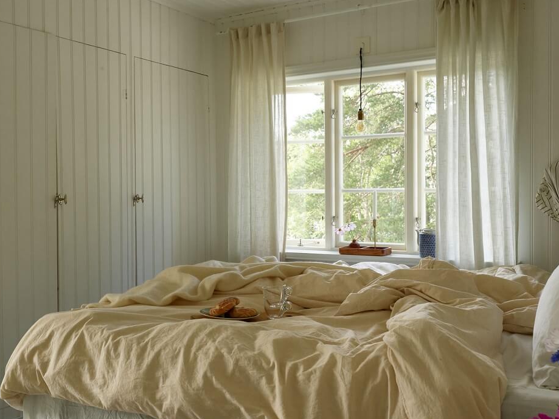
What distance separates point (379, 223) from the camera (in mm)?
4358

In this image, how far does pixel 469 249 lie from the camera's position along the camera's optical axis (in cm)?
372

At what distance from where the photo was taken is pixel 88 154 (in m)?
3.73

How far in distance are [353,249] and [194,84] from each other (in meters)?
1.79

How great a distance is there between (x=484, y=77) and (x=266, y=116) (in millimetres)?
1600

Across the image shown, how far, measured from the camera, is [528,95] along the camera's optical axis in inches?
143

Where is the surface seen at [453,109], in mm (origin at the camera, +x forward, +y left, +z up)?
(3779, -1095, 628)

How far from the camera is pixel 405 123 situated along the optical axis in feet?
13.8

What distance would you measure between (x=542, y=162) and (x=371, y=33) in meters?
1.46

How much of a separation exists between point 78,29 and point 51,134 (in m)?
0.71

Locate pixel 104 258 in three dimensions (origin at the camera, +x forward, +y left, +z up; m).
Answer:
(3.85, 1.14, -0.32)

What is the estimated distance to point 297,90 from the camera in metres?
4.65

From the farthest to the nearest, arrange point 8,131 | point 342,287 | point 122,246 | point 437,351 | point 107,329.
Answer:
point 122,246 → point 8,131 → point 342,287 → point 107,329 → point 437,351

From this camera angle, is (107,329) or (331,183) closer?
(107,329)

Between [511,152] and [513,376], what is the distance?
2.23 metres

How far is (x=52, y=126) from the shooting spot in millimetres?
3486

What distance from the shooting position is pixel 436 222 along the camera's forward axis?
3846mm

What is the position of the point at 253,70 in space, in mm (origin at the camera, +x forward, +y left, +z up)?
(4542, 195, 1056)

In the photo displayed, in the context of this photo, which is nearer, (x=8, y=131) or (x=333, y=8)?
(x=8, y=131)

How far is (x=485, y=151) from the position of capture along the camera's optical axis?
3691mm

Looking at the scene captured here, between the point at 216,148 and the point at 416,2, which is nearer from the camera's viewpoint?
the point at 416,2

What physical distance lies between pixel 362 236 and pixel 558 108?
157cm

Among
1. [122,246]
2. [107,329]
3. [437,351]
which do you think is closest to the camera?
[437,351]
